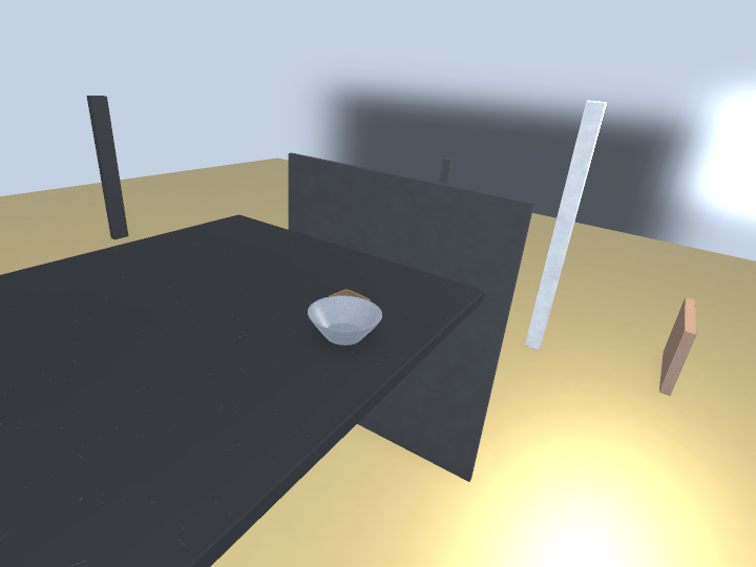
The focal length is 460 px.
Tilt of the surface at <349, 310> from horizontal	55 deg
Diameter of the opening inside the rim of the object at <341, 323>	5.1 inches
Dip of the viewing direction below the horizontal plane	25 deg
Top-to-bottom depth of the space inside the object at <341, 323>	1.7 inches
